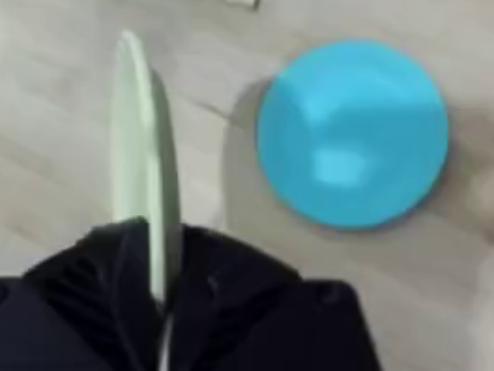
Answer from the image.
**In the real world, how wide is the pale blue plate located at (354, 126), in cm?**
11.4 centimetres

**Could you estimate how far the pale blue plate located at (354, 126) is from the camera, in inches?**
16.8 inches

